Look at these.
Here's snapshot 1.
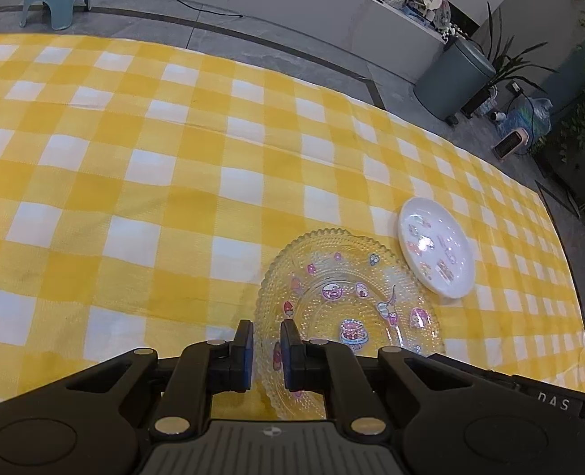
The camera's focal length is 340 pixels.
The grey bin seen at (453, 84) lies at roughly 50.6 inches from the camera.
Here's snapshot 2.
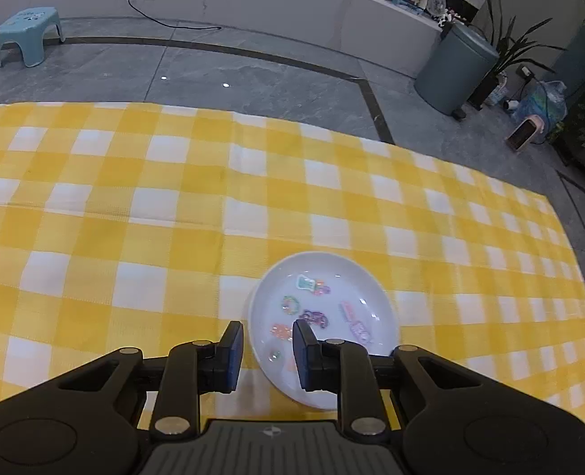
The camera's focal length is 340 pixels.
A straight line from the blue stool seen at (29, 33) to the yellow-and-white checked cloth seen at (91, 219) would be 41.1 inches long.
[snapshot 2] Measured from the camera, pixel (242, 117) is 10.7 inches away.
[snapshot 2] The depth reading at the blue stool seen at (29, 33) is 25.5 inches.
